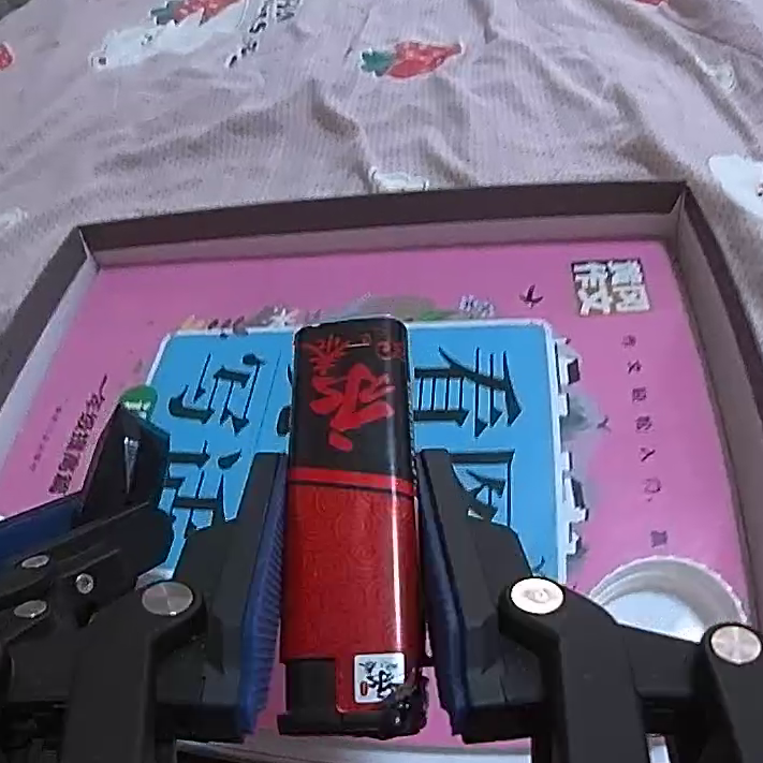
Question: Does the red-black lighter fit in 1 cm of space side to side? True or false?
Answer: false

Question: For this image, determine the depth of the red-black lighter. Use centimeters. Use a full sentence.
Answer: From the lens, the red-black lighter is about 8.9 cm away.

